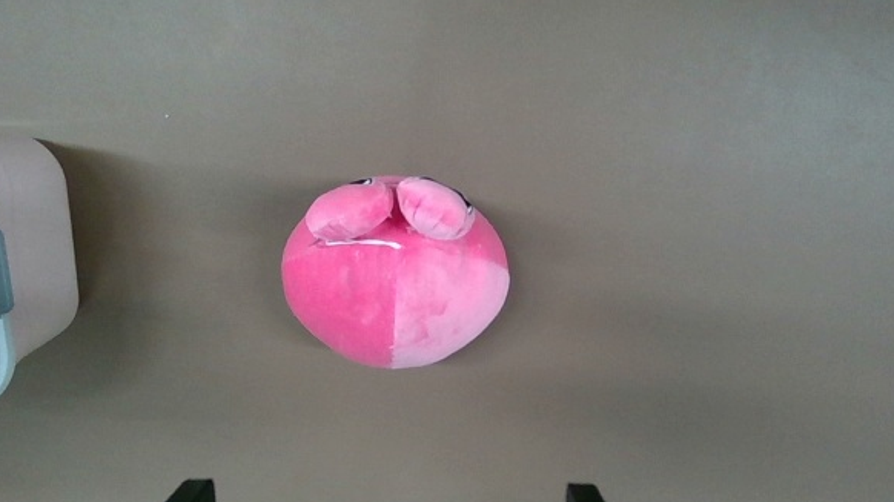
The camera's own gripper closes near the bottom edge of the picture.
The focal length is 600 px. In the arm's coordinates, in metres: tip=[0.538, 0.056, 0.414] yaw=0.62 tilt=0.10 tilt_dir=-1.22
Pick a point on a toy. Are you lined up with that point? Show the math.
Toy: pixel (394, 264)
Going straight down, the gripper lands at: (428, 282)
Offset right in the image ≈ -0.024 m
Offset up in the image ≈ 0.015 m
Image right, in the arm's axes = (cos(yaw), sin(yaw)) = (cos(0.62), sin(0.62)) = (0.814, 0.581)
Image up, in the arm's axes = (-sin(yaw), cos(yaw)) = (-0.581, 0.814)
Move = offset right × image right + offset up × image up = -0.024 × (0.814, 0.581) + 0.015 × (-0.581, 0.814) = (-0.028, -0.002) m
Target = tip + move = (0.538, 0.056) + (-0.028, -0.002) = (0.510, 0.054) m
Distance to move = √((-0.028)² + (-0.002)²) = 0.028 m
Lined up (within 0.02 m)? 0.028 ≥ 0.02, so no
